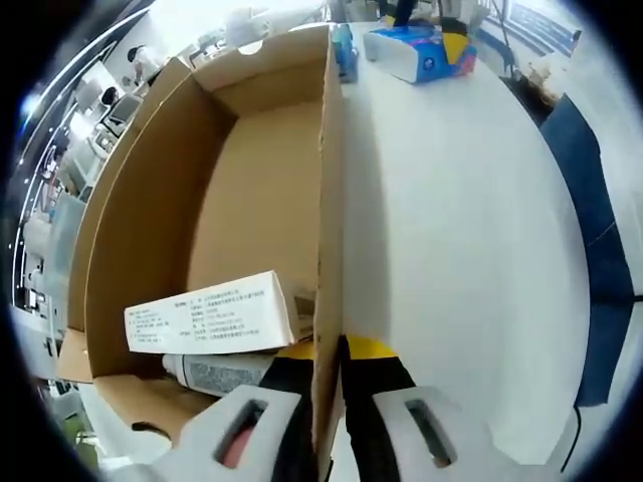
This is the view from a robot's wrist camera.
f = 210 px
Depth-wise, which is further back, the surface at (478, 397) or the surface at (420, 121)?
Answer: the surface at (420, 121)
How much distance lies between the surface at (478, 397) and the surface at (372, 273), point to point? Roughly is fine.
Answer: 13 centimeters
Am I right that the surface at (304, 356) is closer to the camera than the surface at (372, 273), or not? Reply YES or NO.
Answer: YES
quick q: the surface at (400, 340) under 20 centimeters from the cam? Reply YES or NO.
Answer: YES
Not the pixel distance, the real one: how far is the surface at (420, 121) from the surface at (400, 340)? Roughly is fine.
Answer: 20 centimeters
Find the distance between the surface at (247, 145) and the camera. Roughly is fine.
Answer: 19 centimeters
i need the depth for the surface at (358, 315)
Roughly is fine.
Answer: 13 centimeters
